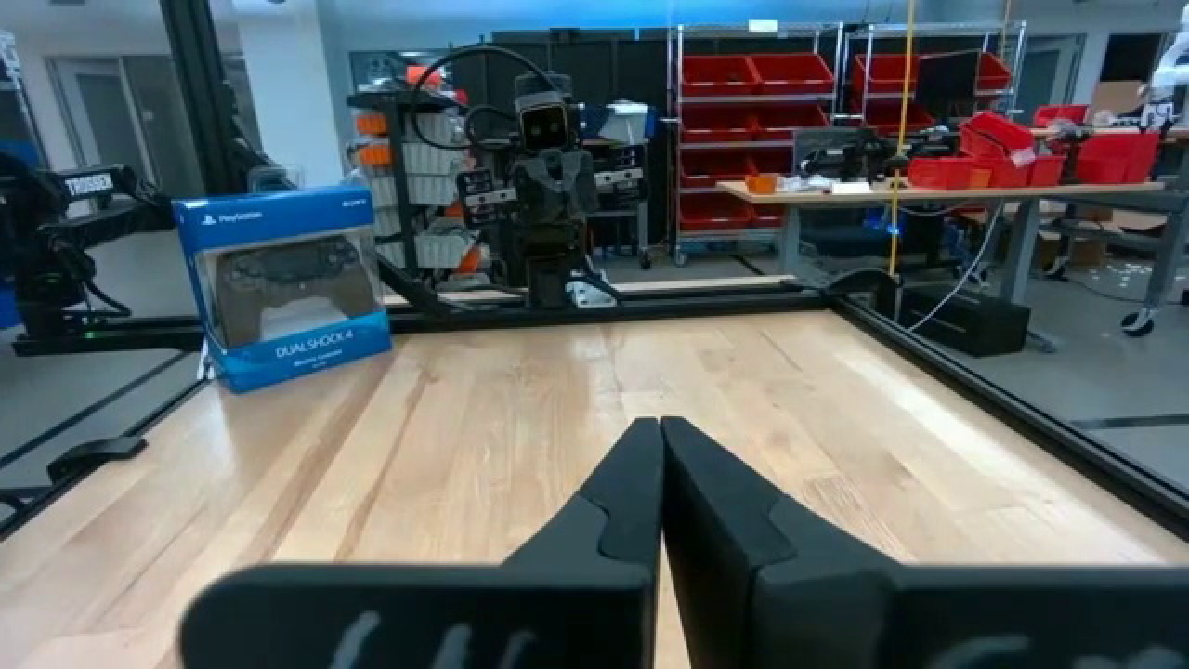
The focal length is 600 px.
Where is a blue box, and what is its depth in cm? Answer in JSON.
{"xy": [279, 248], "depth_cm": 58.1}
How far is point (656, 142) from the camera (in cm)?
408.7
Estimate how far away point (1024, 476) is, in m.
0.402
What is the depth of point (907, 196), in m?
2.400
